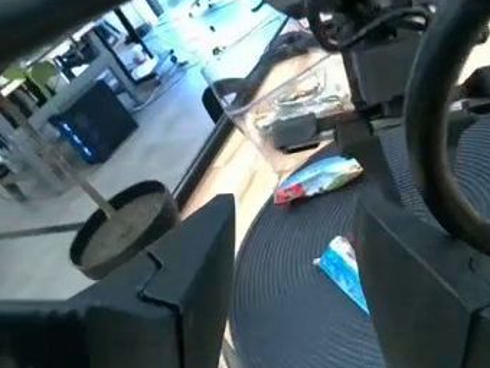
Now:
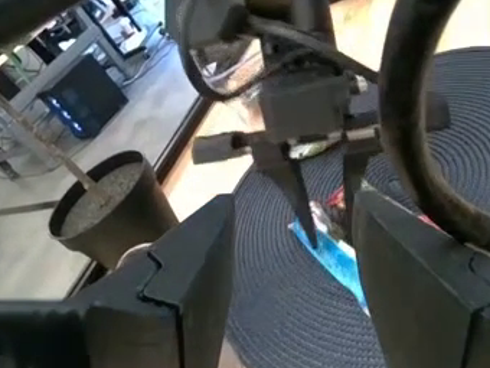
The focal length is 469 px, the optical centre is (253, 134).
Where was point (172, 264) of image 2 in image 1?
on the gripper
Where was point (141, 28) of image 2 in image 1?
[153, 55]
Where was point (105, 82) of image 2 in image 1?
[117, 108]
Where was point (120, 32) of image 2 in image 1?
[132, 58]
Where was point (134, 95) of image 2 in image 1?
[144, 121]
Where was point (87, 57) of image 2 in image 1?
[99, 82]
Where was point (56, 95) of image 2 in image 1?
[68, 120]
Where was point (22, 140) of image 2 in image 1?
[31, 163]
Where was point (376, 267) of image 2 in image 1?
on the gripper
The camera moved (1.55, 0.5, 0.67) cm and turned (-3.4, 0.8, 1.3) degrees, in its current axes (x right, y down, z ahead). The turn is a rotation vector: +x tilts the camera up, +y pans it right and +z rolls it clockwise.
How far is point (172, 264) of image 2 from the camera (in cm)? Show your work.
Same point in image 1: it moves with the camera, so can't triangulate
Estimated depth: about 7.0 cm
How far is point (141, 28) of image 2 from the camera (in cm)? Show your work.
Same point in image 1: (153, 55)
Lens distortion: small
With the camera's turn undone = (153, 55) rotated by (3.4, -0.8, -1.3) degrees = (143, 28)
Disparity in x = 143 - 141 = 2 px, too small to triangulate
Estimated depth: about 452.8 cm
